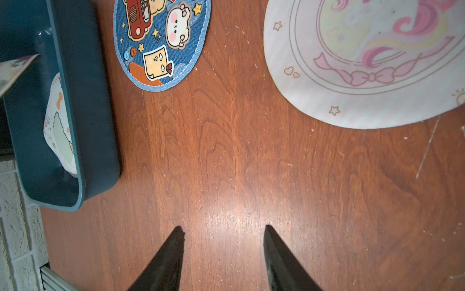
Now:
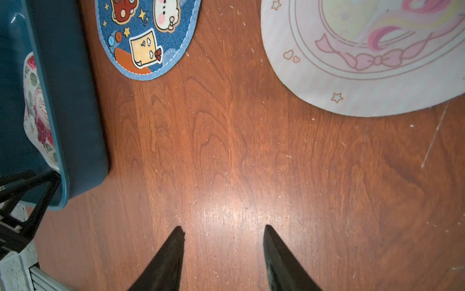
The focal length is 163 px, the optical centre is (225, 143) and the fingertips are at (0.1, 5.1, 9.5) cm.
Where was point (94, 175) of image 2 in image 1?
[107, 179]
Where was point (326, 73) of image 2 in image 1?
[323, 88]
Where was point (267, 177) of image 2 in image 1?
[269, 184]
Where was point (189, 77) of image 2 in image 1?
[197, 90]
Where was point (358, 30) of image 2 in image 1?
[353, 49]
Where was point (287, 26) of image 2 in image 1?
[287, 45]
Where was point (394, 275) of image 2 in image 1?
[393, 282]
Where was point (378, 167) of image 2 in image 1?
[375, 177]
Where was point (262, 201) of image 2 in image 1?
[265, 207]
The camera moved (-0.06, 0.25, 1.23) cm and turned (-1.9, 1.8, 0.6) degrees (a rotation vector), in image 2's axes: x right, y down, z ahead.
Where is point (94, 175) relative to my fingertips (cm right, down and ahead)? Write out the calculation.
Match in image 1: (107, 179)
Lens distortion: small
Without the rotation = (107, 179) rotated by (1.9, -1.8, -0.6) degrees = (100, 175)
Disparity in x = 100 - 94 = 6 px, too small to triangulate
Depth by eye: about 25.4 cm
Right of the camera: about -20.3 cm
Down from the camera: about 4.7 cm
From the fingertips = (right, down, depth) - fingertips = (-20.3, 4.7, 25.4) - (0.1, 5.1, 9.5) = (-20.4, -0.4, 15.9) cm
Is that point where the fingertips would close? no
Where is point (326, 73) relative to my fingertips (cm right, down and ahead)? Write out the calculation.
Match in image 1: (323, 88)
Lens distortion: small
Without the rotation = (323, 88) rotated by (1.9, -1.8, -0.6) degrees = (317, 82)
Disparity in x = 317 - 326 = -9 px, too small to triangulate
Depth by eye: about 14.2 cm
Right of the camera: about 8.8 cm
Down from the camera: about -5.7 cm
From the fingertips = (right, down, depth) - fingertips = (8.8, -5.7, 14.2) - (0.1, 5.1, 9.5) = (8.7, -10.8, 4.7) cm
Is that point where the fingertips would close? no
